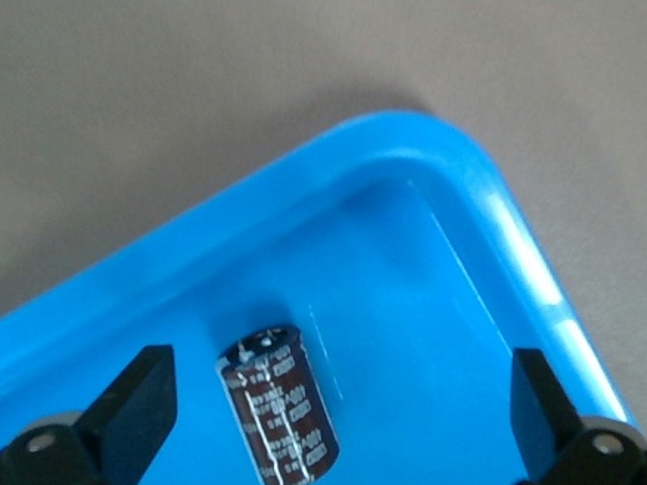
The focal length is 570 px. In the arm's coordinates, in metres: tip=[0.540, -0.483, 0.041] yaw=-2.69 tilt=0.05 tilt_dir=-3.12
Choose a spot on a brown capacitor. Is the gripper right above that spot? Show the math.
Brown capacitor: at (264, 370)
Spot straight below the gripper: (345, 324)
Error right in the image ~ -0.025 m
Error up in the image ~ -0.004 m
Image right, in the arm's axes = (cos(yaw), sin(yaw)) = (cos(-2.69), sin(-2.69)) = (-0.900, -0.436)
Image up, in the arm's axes = (-sin(yaw), cos(yaw)) = (0.436, -0.900)
Move = error right * image right + error up * image up = -0.025 * (-0.900, -0.436) + (-0.004) * (0.436, -0.900) = (0.021, 0.015) m
Target = tip + move = (0.540, -0.483) + (0.021, 0.015) = (0.561, -0.468) m
Length of the move = sqrt(0.021**2 + 0.015**2) = 0.026 m
Lined up (within 0.02 m)? 0.026 >= 0.02, so no
